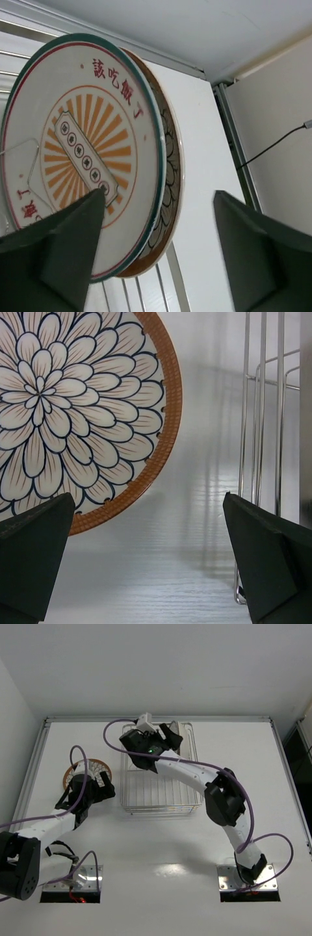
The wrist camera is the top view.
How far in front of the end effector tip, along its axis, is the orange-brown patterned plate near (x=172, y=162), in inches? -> 1.0 inches
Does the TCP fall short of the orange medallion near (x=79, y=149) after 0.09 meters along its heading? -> no
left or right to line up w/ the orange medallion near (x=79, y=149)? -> left
